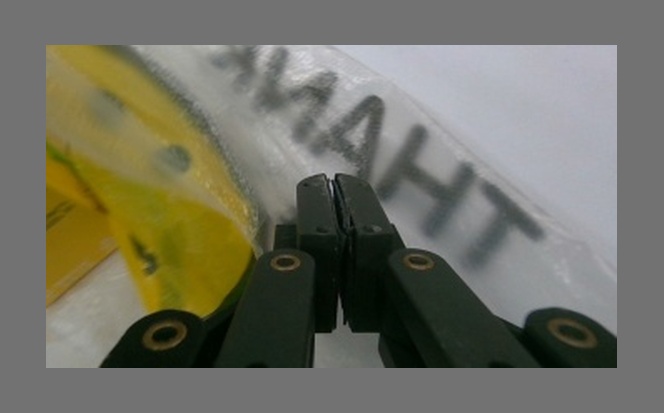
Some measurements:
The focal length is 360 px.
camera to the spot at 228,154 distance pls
Looks like 0.112 metres.

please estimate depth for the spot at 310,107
Depth: 0.122 metres.

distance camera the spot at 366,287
I'd estimate 0.079 metres.

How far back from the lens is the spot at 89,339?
0.108 metres from the camera.

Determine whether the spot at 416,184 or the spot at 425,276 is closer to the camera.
That's the spot at 425,276.

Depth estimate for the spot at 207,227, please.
Close to 0.091 metres.

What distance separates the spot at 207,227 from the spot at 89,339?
About 0.059 metres apart.

